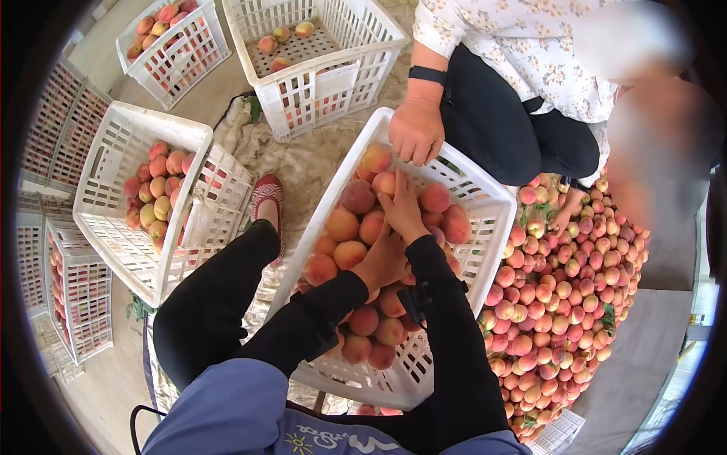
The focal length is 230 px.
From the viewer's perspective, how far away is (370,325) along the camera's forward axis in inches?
18.42

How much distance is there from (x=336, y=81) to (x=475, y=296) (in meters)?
0.550

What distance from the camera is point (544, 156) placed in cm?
40.5

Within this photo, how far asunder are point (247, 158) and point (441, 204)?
53.7 centimetres

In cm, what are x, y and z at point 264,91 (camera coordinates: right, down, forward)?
(-20.1, -25.3, 35.4)

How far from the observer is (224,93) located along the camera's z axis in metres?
0.598

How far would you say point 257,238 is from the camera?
43.8 centimetres

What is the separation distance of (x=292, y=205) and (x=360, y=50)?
1.453ft

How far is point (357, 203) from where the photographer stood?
46.5 cm

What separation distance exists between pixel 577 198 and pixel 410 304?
2.183 ft

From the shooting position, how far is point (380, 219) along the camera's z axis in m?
0.476

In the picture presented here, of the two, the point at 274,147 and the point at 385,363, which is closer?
the point at 385,363

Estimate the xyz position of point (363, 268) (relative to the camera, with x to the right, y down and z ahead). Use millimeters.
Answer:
(-12, 74, 393)

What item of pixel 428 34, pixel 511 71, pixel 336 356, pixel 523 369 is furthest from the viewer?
pixel 523 369

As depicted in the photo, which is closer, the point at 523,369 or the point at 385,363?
the point at 385,363

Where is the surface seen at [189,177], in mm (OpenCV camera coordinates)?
(-300, -79, 294)

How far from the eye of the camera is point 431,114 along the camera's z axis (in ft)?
1.154

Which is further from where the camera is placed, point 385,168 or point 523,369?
point 523,369

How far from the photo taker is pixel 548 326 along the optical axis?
618mm

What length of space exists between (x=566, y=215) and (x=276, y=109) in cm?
93.9

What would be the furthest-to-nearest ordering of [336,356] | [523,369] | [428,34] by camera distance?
[523,369] → [336,356] → [428,34]

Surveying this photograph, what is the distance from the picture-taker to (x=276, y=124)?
1.726 ft

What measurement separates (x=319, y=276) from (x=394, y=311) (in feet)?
0.599
